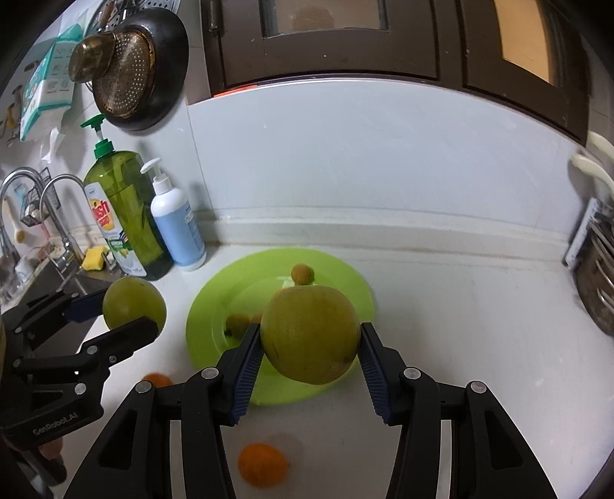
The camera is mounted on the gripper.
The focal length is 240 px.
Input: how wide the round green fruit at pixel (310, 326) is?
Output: 45 millimetres
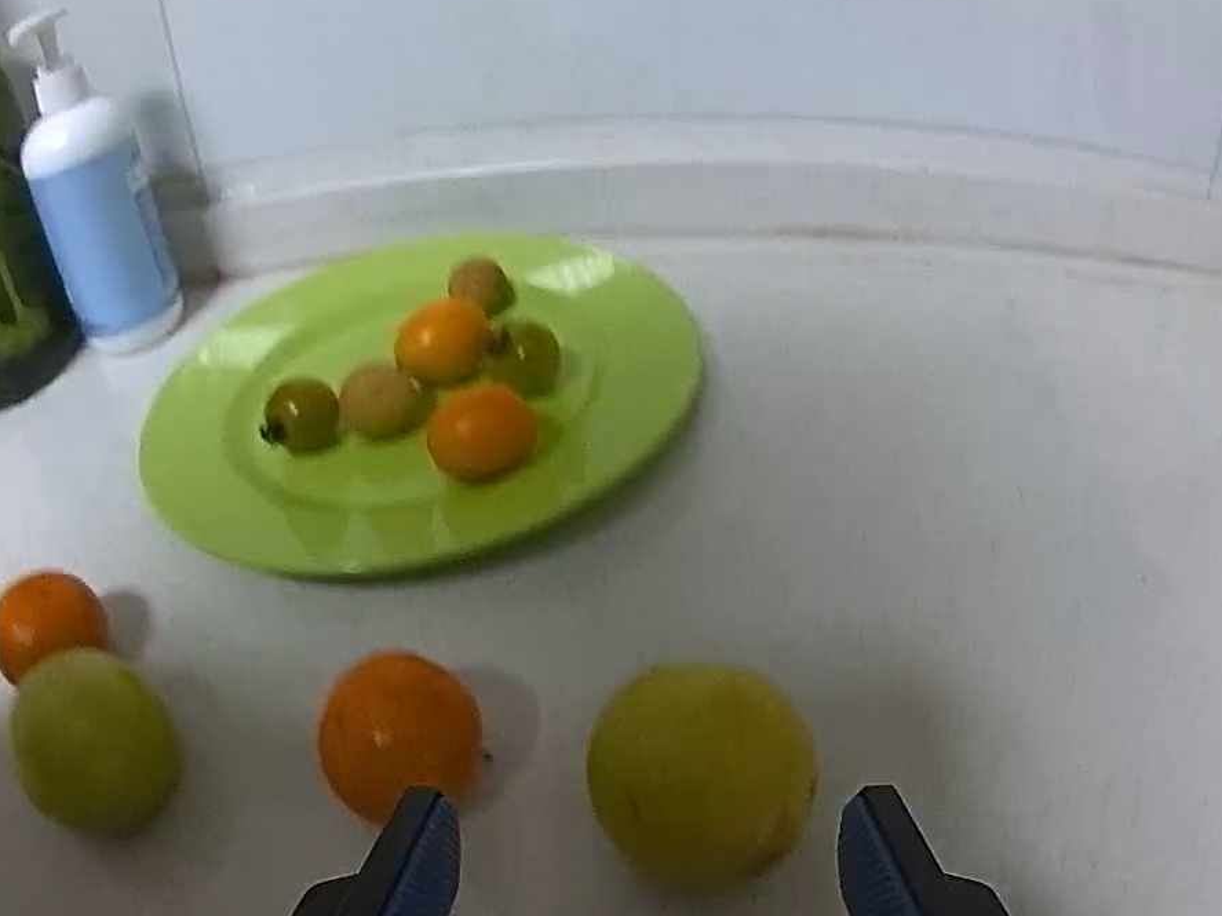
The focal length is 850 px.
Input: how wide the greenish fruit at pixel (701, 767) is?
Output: 47 millimetres
